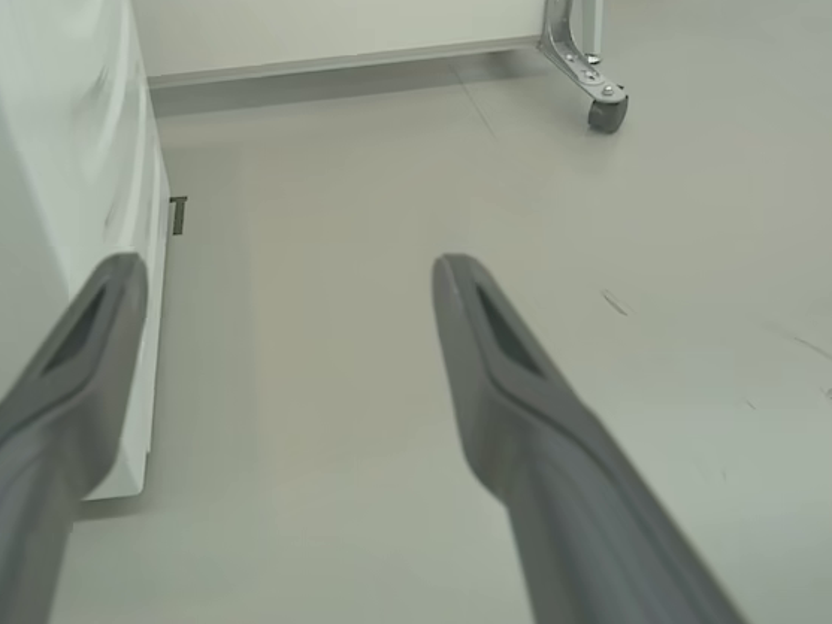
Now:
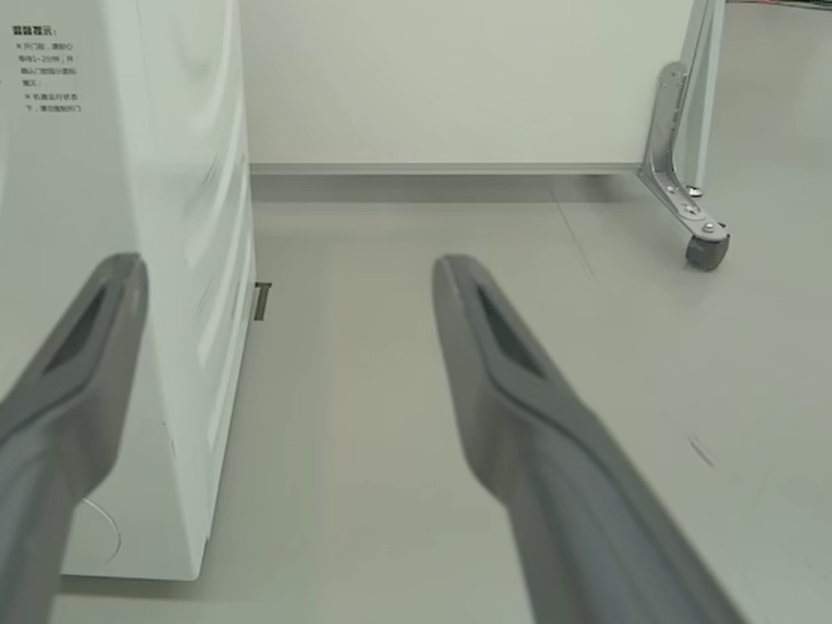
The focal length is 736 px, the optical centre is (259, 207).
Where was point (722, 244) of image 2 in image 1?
[621, 105]
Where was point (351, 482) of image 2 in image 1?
[285, 378]
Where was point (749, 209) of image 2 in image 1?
[647, 74]
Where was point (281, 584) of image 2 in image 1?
[226, 484]
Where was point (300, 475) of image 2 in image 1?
[235, 378]
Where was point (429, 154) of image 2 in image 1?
[333, 48]
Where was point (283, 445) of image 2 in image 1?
[214, 352]
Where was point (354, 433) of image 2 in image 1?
[284, 331]
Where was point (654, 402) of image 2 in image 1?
[568, 263]
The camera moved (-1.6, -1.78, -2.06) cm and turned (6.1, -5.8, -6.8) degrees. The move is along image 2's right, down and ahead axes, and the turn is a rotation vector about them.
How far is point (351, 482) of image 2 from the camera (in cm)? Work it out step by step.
Match in image 1: (285, 378)
Lens distortion: small
With the camera's turn undone = (285, 378) rotated by (-6.1, 5.8, 6.8) degrees = (336, 471)
Parallax in x = 336 − 351 = -15 px
Pixels from centre = 336 − 259 = 77 px
Depth = (focal length × move right − pixels from centre × move ahead) ÷ parallax = (736 × (-1.6) − 77 × (-2.06)) ÷ (-15) = (-1177.6 − (-158.62)) ÷ (-15) = -1018.98 ÷ (-15) = 67.9 cm
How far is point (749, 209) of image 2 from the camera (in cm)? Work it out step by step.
Match in image 1: (647, 74)
Lens distortion: small
With the camera's turn undone = (647, 74) rotated by (-6.1, 5.8, 6.8) degrees = (752, 201)
Parallax in y = 201 − 209 = -8 px, too small to triangulate
Estimated depth ≈ 110.3 cm
